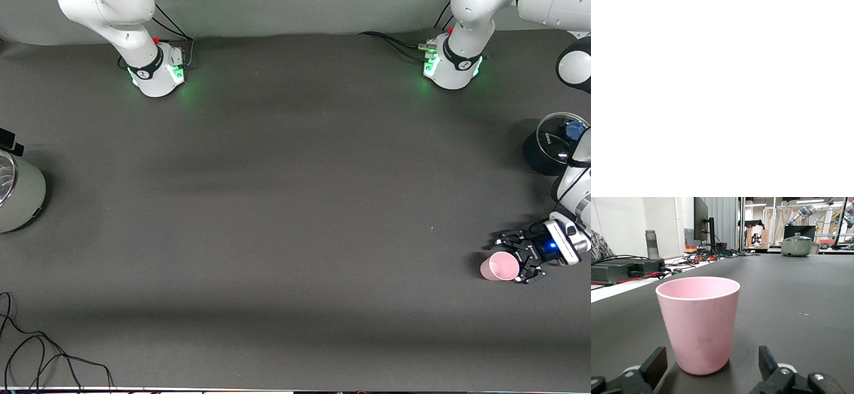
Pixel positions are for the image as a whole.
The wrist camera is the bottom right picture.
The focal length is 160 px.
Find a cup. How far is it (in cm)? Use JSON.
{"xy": [699, 320], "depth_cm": 12.0}
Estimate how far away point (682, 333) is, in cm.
12.9
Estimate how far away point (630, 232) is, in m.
2.37
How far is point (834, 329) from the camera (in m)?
0.23
